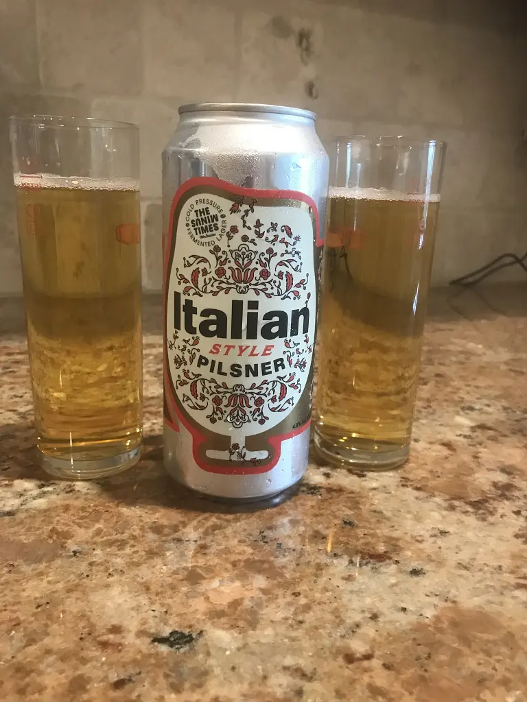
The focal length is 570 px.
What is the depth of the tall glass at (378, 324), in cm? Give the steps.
Edge pixels: (391, 136), (353, 469)
Actual size ≈ 16.3 cm
Size in pixels = √((391 − 353)² + (469 − 136)²) = 335 px
Distance from the camera = focal length × actual size / size in pixels = 570 × 16.3 / 335 = 27.7 cm
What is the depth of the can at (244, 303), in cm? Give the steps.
Edge pixels: (244, 104), (244, 503)
Actual size ≈ 17.1 cm
Size in pixels = 503 − 104 = 399 px
Distance from the camera = focal length × actual size / size in pixels = 570 × 17.1 / 399 = 24.4 cm
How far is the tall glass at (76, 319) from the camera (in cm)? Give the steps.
Edge pixels: (73, 117), (85, 479)
Actual size ≈ 16.3 cm
Size in pixels = √((85 − 73)² + (479 − 117)²) = 362 px
Distance from the camera = focal length × actual size / size in pixels = 570 × 16.3 / 362 = 25.7 cm
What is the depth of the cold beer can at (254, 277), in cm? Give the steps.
Edge pixels: (244, 104), (244, 502)
Actual size ≈ 17.0 cm
Size in pixels = 502 − 104 = 398 px
Distance from the camera = focal length × actual size / size in pixels = 570 × 17.0 / 398 = 24.3 cm
